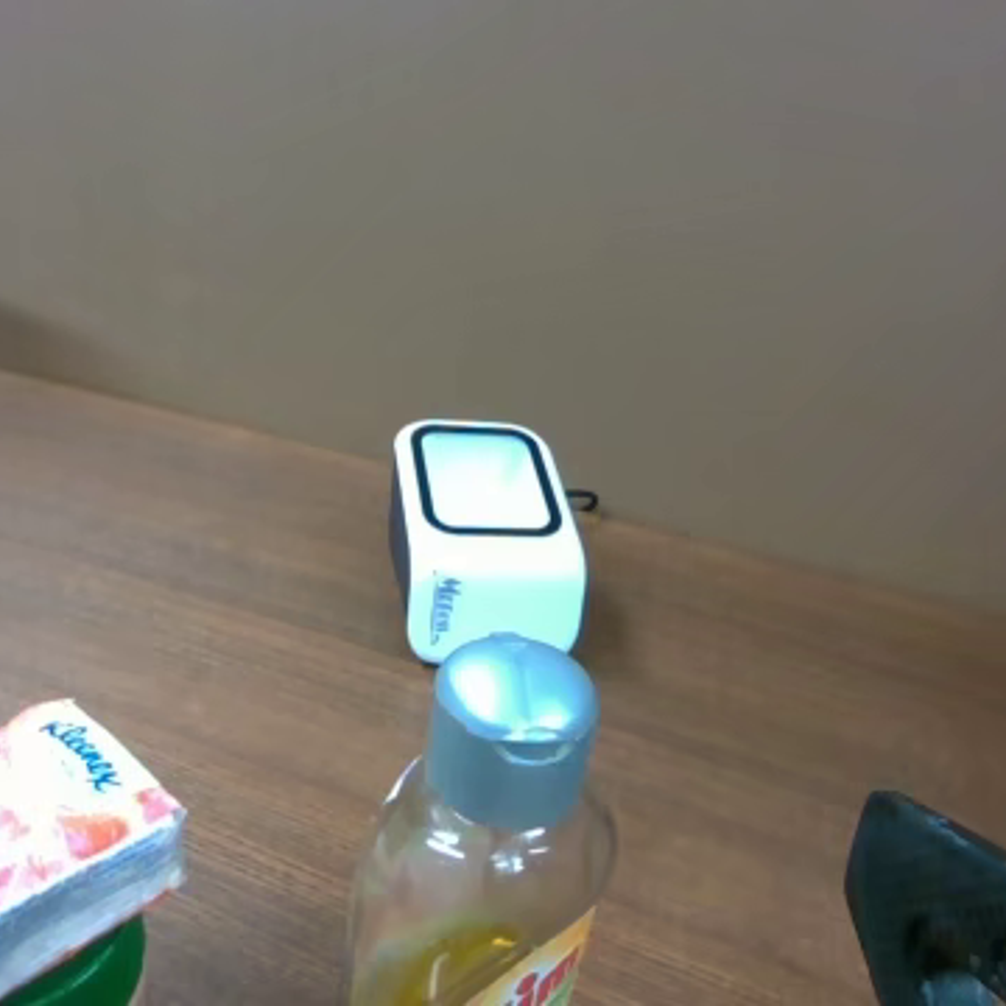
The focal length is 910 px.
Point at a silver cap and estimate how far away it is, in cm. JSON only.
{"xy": [512, 725], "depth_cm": 16.5}
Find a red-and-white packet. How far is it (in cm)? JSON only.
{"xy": [76, 814], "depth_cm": 19.8}
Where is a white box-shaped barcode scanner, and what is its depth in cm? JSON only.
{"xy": [487, 549], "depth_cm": 44.5}
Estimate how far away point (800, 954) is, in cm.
31.8
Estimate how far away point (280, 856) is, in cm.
33.5
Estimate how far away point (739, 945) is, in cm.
31.8
